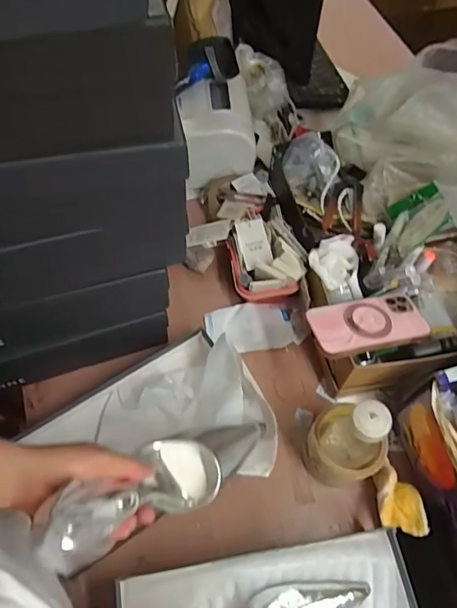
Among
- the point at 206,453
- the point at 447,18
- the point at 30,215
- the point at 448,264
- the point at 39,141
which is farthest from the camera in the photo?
the point at 447,18

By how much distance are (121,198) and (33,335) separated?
24.4 centimetres

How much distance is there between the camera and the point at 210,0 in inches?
30.99

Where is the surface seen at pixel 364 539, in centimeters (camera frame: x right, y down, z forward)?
(14.6, 25.3, 50.2)

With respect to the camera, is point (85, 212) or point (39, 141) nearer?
point (39, 141)

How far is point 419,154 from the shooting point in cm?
67.1

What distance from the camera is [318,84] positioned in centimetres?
93.2

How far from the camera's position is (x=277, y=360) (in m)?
0.693

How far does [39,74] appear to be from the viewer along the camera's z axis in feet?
0.964

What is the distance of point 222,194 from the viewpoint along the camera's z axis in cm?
81.4

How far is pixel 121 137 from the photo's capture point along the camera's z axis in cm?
38.4

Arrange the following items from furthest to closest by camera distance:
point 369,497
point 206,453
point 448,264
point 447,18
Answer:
point 447,18
point 448,264
point 369,497
point 206,453

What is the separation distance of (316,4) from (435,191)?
0.446 meters

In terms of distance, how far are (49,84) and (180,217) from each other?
0.616 feet

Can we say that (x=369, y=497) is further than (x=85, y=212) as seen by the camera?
Yes

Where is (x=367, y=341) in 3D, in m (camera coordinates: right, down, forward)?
(0.167, 0.046, 0.564)

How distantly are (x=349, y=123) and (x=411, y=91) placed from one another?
102 mm

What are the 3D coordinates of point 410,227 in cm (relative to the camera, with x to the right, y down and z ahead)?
(25.0, -10.5, 64.9)

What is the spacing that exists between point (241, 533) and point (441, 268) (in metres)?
0.489

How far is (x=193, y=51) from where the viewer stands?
0.746 m

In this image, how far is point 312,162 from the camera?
2.454 feet

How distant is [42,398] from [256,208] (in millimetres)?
441
